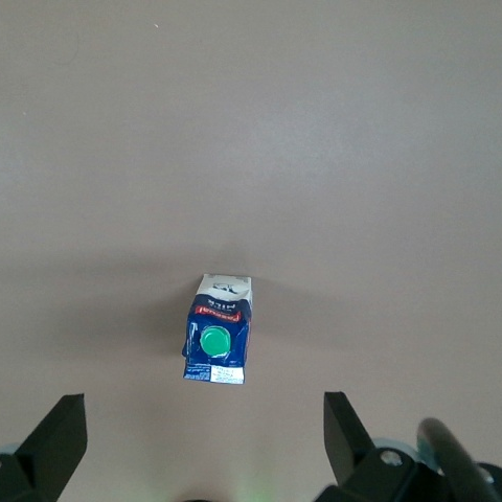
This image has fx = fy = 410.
Does the carton at (218, 331) fit in 1.3 inches of space side to side? Return a boolean. -> false
